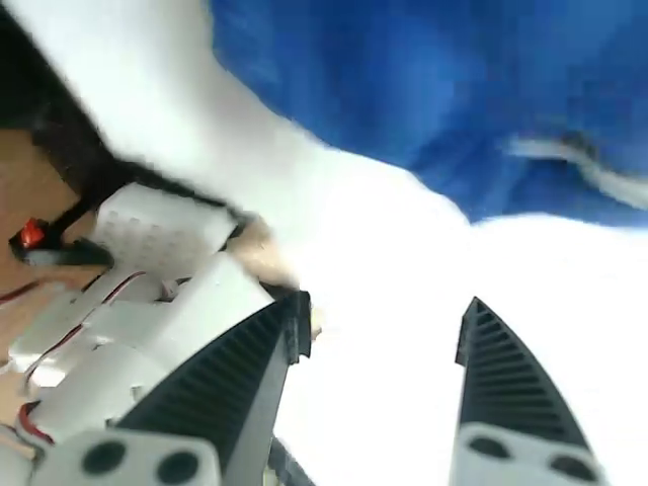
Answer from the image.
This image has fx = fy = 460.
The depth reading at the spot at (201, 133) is seventeen centimetres.
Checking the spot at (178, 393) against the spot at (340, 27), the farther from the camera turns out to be the spot at (340, 27).
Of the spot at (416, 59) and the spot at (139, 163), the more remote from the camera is the spot at (139, 163).
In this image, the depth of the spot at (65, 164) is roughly twenty-one centimetres.
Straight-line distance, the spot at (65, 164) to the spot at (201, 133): nine centimetres.
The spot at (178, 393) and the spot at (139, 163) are thirteen centimetres apart.
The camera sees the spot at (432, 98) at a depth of thirteen centimetres.
